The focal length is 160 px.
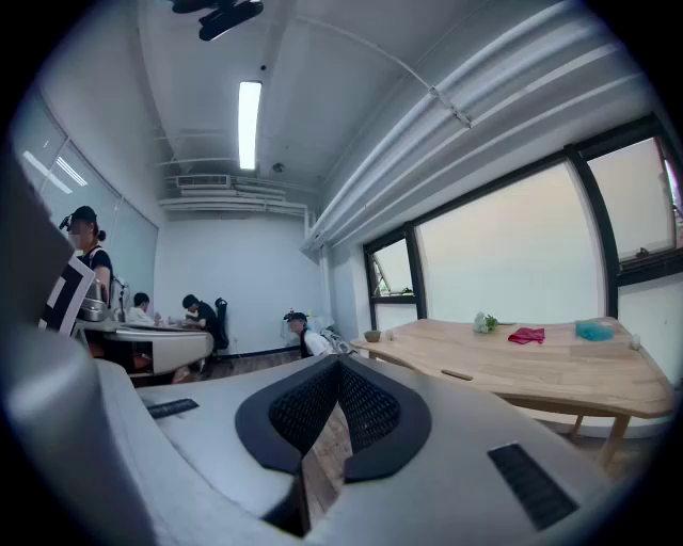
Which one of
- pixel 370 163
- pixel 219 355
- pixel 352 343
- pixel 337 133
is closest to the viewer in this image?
pixel 352 343

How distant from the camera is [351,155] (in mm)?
2064

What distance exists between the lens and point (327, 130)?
179.8cm

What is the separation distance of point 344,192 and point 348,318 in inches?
73.27

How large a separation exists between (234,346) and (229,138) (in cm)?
325.4

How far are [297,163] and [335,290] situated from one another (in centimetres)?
232.6

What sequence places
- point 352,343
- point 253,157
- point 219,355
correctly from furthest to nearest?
point 219,355
point 253,157
point 352,343

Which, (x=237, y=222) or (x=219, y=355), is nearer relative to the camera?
(x=219, y=355)

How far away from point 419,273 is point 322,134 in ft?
7.425

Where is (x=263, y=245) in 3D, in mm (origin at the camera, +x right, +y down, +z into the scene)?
(-1494, -494, 2842)

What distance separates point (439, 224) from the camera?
1471 mm

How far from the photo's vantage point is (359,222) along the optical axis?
2173mm

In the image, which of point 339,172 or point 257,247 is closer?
point 339,172

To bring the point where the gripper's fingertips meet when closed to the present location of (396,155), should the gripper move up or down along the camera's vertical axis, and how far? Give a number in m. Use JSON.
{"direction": "up", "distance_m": 0.948}

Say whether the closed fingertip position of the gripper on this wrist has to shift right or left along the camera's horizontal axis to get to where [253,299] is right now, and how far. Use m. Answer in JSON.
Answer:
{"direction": "left", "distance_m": 1.563}

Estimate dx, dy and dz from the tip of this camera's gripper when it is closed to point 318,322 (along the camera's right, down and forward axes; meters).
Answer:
(-0.331, 0.671, 2.120)

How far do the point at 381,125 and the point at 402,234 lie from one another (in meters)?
1.336

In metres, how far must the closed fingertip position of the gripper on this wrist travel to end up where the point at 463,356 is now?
0.708

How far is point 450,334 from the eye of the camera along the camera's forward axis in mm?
805

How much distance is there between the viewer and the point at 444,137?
0.789 meters

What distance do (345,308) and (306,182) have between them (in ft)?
8.132

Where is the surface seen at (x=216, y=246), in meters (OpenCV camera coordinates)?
(-2.276, -0.453, 2.459)

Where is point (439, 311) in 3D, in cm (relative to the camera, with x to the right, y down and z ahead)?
(100.7, 41.7, 150.5)

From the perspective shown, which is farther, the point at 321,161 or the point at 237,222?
the point at 237,222

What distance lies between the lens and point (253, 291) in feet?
8.664

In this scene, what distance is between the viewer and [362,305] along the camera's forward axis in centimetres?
236.4

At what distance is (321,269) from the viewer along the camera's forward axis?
9.759 ft
